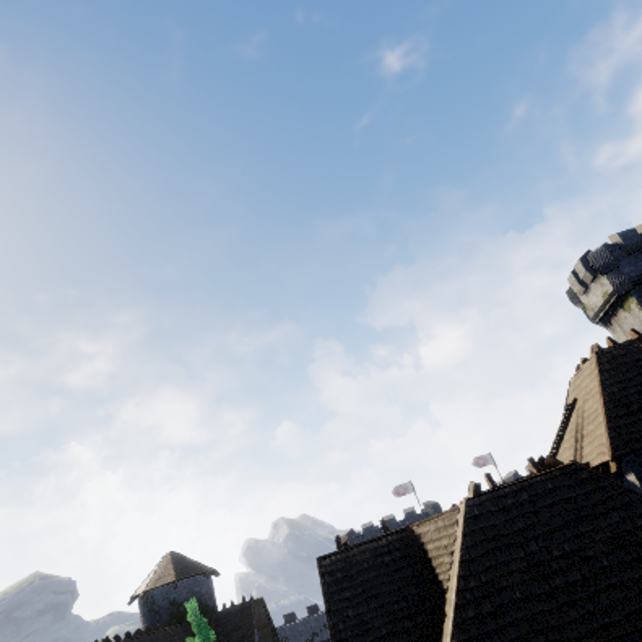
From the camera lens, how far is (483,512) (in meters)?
13.4

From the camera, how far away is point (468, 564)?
490 inches

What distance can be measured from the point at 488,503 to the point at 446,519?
2.28 meters

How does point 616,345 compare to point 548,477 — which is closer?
point 548,477

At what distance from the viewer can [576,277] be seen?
42856 millimetres

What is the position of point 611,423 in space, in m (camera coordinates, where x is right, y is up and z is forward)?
(8.29, -2.87, 15.32)

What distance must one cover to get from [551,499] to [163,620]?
33.8m

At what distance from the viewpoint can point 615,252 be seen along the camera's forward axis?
38969mm

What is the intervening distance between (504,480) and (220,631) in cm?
3696

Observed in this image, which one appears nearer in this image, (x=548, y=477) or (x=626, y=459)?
(x=548, y=477)

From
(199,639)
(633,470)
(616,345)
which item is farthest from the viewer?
(199,639)

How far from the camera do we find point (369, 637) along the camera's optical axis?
46.7ft

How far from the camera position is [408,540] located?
16095mm

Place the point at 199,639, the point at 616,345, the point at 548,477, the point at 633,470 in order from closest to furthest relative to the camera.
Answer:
the point at 548,477, the point at 633,470, the point at 616,345, the point at 199,639

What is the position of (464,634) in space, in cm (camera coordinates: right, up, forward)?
(294, -646, 1130)

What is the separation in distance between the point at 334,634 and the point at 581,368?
1206cm

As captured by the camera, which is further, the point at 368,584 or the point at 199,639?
the point at 199,639

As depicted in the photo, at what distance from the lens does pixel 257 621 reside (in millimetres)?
38054

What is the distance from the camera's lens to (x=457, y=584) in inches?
478

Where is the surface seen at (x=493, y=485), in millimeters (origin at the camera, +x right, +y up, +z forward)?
(4472, -4237, 14006)

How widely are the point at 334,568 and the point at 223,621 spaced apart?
26.5 m

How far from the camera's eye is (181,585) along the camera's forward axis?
38480mm

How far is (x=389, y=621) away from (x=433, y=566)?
1.87 meters
